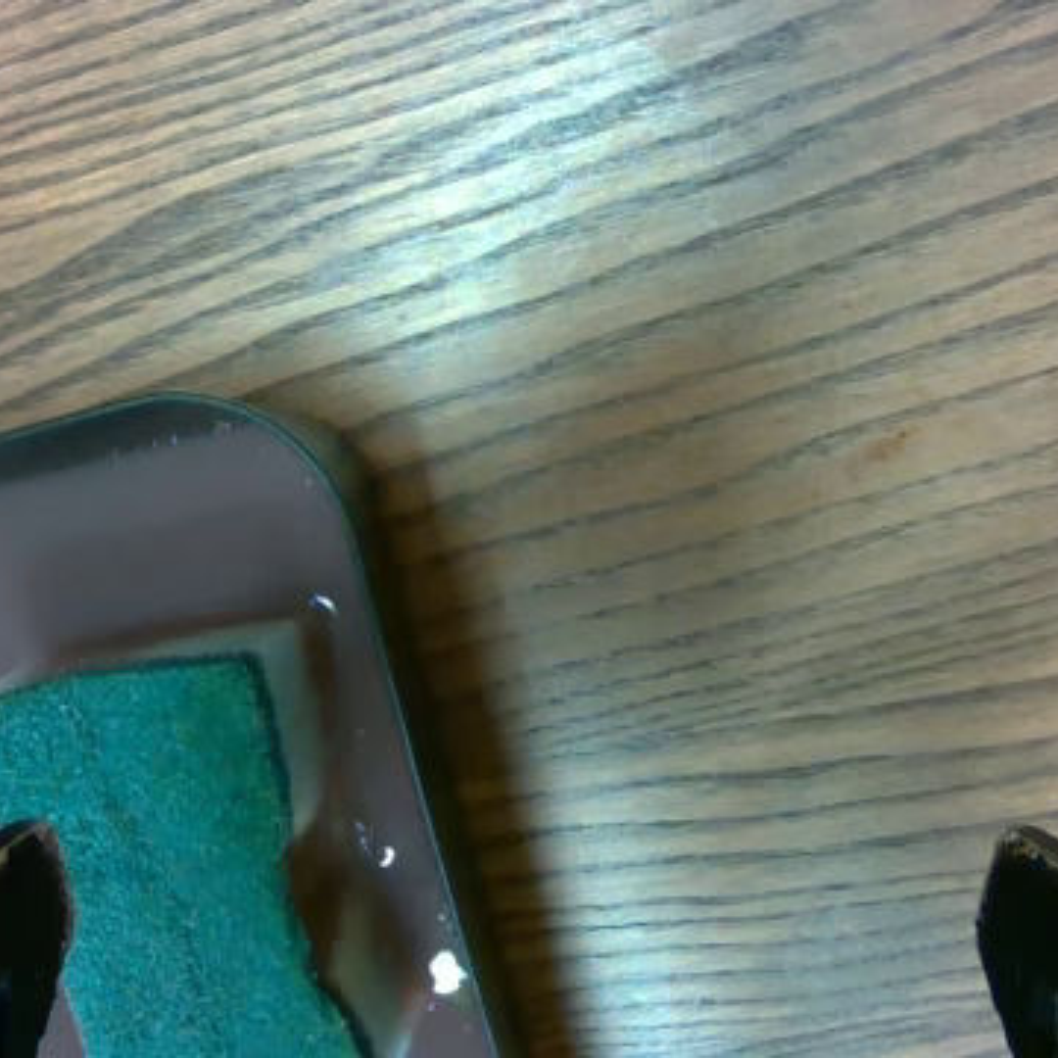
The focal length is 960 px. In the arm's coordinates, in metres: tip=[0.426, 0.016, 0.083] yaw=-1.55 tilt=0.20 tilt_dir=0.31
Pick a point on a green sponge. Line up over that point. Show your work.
Green sponge: pixel (127, 753)
Where the gripper would land: (548, 599)
Gap right in the image ~ -0.068 m
Gap up in the image ~ -0.020 m
Image right, in the arm's axes = (cos(yaw), sin(yaw)) = (cos(-1.55), sin(-1.55)) = (0.021, -1.000)
Image up, in the arm's axes = (-sin(yaw), cos(yaw)) = (1.000, 0.021)
Move = gap right * image right + gap up * image up = -0.068 * (0.021, -1.000) + (-0.020) * (1.000, 0.021) = (-0.021, 0.068) m
New position = tip + move = (0.426, 0.016) + (-0.021, 0.068) = (0.405, 0.084) m
Distance to move = sqrt((-0.021)**2 + 0.068**2) = 0.071 m
Lined up already (within 0.02 m)? 0.071 >= 0.02, so no
